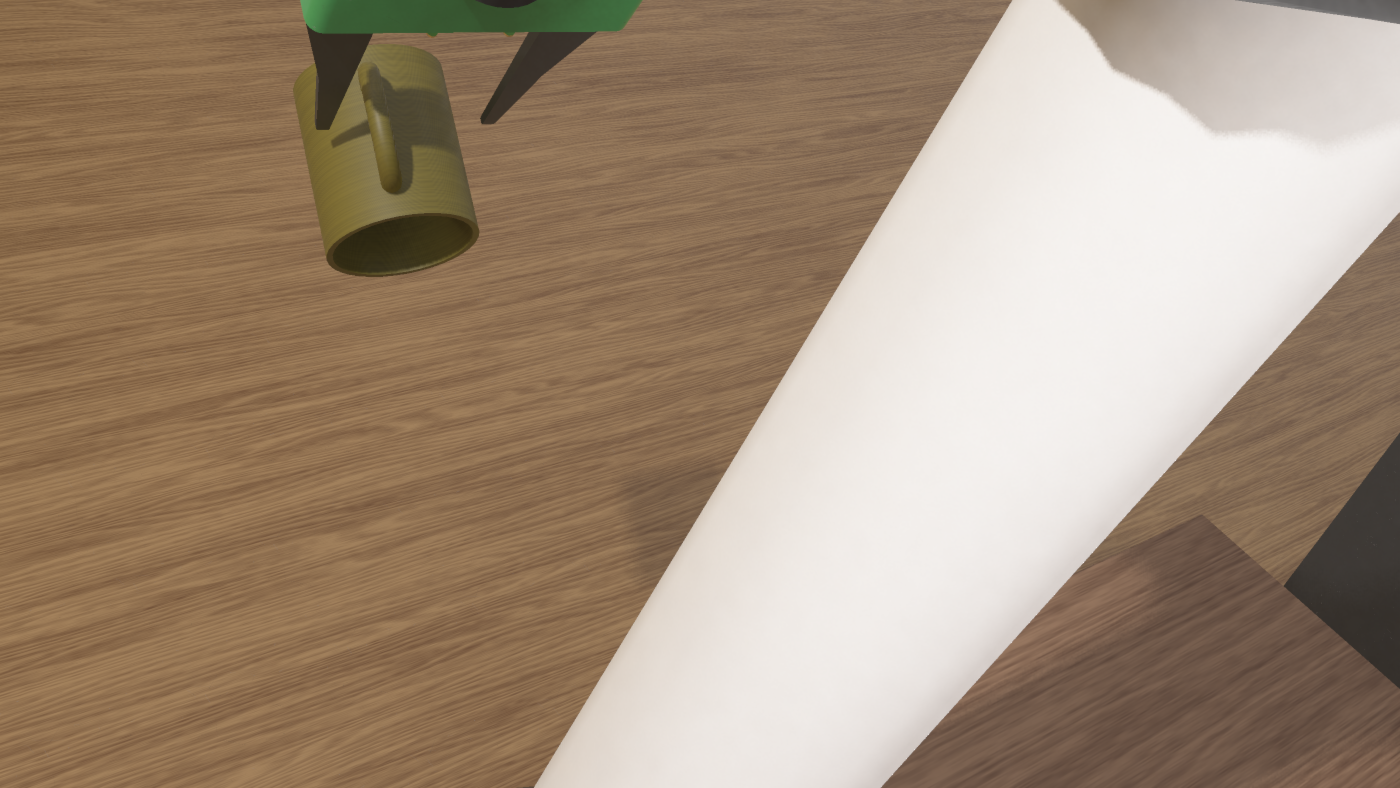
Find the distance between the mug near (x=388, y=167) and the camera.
754 millimeters
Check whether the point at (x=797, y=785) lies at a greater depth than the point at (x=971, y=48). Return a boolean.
False
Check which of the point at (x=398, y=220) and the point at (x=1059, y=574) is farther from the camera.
The point at (x=398, y=220)
